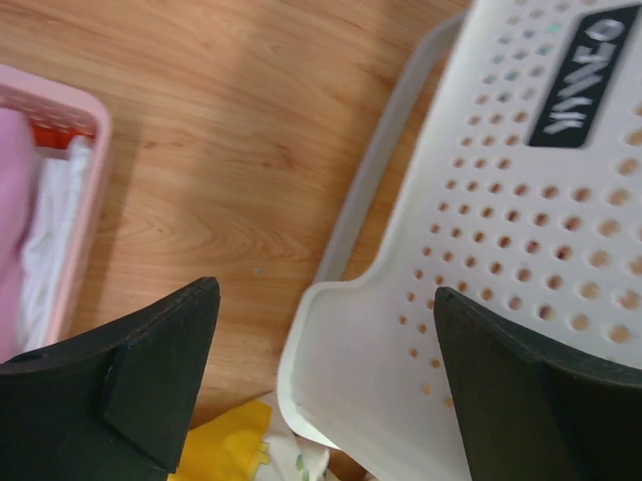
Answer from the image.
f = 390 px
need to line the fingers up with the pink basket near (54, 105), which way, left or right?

Left

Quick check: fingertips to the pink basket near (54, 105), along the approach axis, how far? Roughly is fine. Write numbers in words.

Twelve centimetres

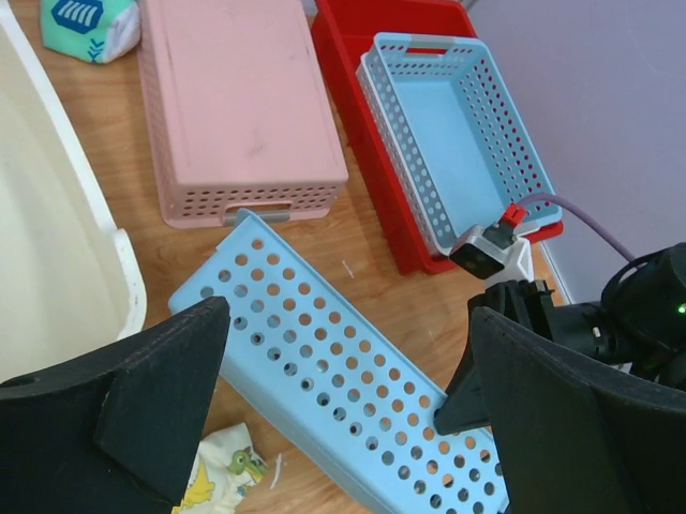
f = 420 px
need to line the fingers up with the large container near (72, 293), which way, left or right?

Left

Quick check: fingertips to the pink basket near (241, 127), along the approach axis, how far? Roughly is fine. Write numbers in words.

Thirty-one centimetres

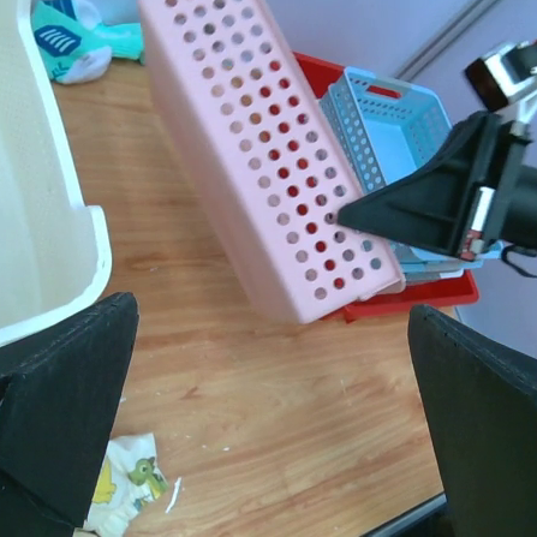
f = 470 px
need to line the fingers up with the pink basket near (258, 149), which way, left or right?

Left

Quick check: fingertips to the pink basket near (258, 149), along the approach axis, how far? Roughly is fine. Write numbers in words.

Nineteen centimetres

